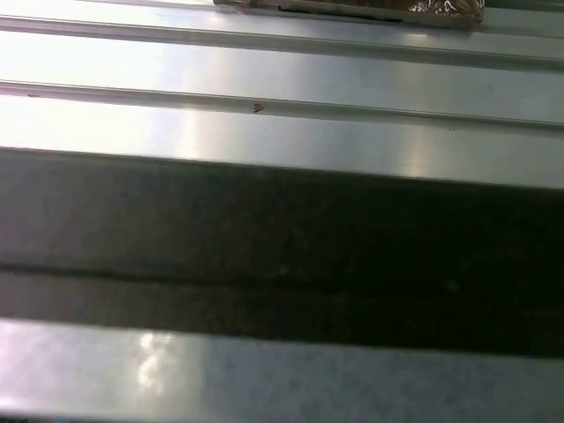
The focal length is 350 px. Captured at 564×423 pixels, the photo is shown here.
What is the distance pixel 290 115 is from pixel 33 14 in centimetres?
16.4

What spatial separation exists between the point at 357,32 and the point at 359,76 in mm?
27

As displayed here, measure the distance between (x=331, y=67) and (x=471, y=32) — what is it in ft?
0.291

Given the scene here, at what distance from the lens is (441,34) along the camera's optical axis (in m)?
0.210

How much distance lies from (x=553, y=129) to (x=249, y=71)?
185mm

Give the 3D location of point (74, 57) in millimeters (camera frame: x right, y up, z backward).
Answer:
(-122, 93, -205)

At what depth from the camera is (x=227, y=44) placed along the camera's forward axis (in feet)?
0.696

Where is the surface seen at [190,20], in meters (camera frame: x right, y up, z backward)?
(-0.053, 0.117, -0.208)

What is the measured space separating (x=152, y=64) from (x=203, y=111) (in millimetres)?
41

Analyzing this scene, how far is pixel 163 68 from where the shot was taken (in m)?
0.206

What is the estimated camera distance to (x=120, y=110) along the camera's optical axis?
0.668ft

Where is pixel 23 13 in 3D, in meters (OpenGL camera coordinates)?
(-0.153, 0.120, -0.206)

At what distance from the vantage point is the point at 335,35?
8.19 inches

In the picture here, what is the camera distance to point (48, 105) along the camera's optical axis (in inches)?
8.00

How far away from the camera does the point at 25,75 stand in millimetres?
203

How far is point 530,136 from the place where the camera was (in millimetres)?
206

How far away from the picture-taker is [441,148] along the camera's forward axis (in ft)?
0.671

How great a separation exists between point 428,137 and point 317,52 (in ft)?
0.275
